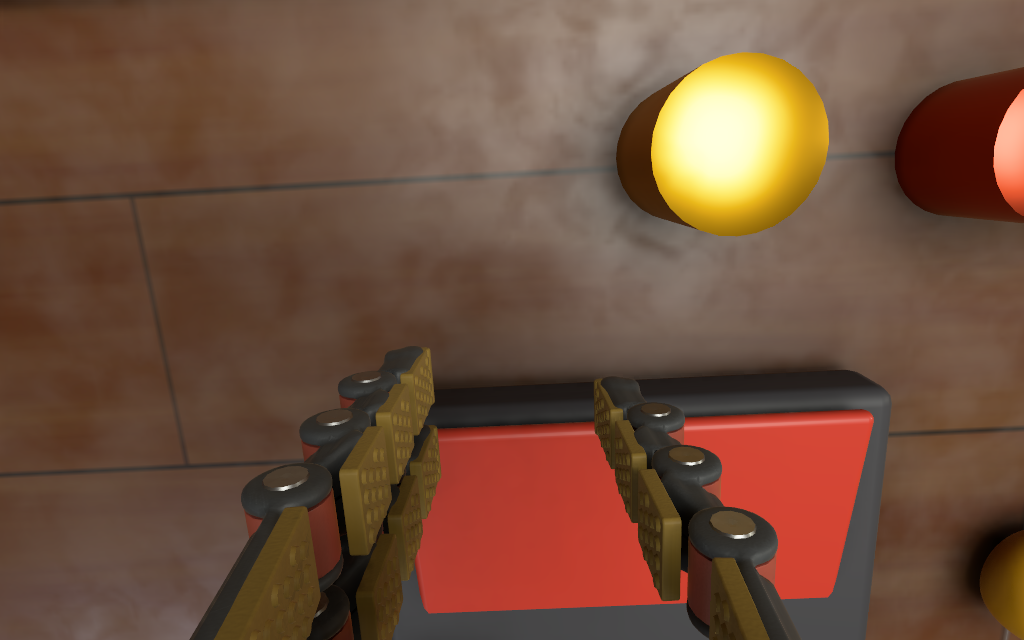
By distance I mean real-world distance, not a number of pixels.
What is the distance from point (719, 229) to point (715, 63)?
0.178 feet

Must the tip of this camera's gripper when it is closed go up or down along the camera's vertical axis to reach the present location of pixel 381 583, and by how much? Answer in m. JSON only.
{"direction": "down", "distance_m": 0.020}

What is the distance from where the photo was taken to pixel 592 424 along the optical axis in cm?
24.2

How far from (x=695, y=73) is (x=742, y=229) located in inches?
2.16

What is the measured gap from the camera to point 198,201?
0.273 m

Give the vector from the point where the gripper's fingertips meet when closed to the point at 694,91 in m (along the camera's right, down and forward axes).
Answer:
(0.059, -0.109, 0.026)

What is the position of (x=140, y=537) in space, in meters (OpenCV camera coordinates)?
(-0.202, 0.119, 0.317)

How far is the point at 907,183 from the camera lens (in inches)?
10.35

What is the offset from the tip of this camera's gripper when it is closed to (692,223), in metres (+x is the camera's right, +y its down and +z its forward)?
(0.062, -0.067, 0.038)

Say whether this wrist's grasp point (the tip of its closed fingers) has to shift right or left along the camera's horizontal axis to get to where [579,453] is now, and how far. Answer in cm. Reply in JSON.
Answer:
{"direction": "right", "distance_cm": 2.7}

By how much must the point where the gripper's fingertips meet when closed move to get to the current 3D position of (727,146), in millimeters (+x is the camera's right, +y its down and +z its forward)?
(71, -91, 28)

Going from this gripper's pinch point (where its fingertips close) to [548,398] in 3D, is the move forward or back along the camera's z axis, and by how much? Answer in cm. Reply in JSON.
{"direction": "forward", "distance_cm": 9.9}

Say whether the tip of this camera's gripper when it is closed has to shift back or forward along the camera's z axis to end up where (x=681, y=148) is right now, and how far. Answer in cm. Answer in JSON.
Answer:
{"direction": "forward", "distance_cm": 2.9}

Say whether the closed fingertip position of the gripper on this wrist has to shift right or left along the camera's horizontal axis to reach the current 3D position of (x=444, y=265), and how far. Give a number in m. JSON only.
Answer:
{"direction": "left", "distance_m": 0.033}

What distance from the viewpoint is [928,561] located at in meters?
0.317

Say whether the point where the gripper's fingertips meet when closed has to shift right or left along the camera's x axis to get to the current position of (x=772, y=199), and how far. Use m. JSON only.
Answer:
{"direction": "right", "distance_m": 0.088}

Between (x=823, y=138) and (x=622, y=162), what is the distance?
0.081m

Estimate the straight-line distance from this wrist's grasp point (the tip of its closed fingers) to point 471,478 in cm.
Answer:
9.3

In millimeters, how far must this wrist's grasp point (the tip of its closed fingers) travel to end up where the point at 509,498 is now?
99

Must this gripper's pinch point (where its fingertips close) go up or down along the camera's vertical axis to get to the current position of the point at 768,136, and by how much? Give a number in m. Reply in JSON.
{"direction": "up", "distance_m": 0.094}
